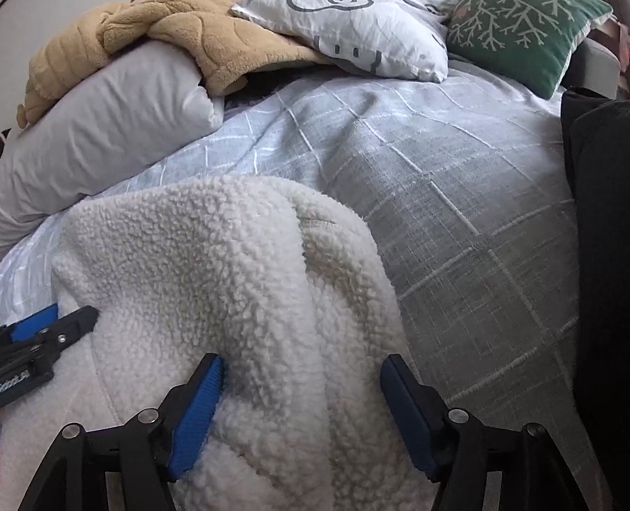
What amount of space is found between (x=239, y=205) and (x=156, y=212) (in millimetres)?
51

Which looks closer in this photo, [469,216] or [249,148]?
[469,216]

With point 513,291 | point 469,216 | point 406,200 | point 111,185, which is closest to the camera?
point 513,291

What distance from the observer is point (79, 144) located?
341 mm

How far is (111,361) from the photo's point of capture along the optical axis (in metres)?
0.118

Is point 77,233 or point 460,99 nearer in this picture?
point 77,233

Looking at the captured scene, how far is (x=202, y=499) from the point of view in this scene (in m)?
0.069

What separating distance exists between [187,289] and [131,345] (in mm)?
47

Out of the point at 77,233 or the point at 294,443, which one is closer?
the point at 294,443

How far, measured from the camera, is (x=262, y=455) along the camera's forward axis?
8.4cm

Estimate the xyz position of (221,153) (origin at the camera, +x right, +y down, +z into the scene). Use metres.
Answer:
(-0.125, -0.141, 0.361)

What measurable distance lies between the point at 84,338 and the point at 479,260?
23.8cm

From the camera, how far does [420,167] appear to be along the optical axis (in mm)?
208

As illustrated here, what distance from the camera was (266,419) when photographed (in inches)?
3.63

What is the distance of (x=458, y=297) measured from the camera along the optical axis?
14.3 cm

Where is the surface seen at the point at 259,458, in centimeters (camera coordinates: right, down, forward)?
(-2.0, 7.2, 8.3)

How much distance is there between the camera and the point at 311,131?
1.084ft

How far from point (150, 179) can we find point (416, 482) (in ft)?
1.472

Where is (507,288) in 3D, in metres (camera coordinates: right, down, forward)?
(0.104, 0.015, 0.130)

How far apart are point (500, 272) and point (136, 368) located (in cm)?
19.7

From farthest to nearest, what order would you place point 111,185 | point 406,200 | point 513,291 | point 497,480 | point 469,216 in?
point 111,185
point 406,200
point 469,216
point 513,291
point 497,480

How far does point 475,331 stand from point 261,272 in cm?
11.0

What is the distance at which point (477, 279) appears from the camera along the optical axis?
0.142 metres
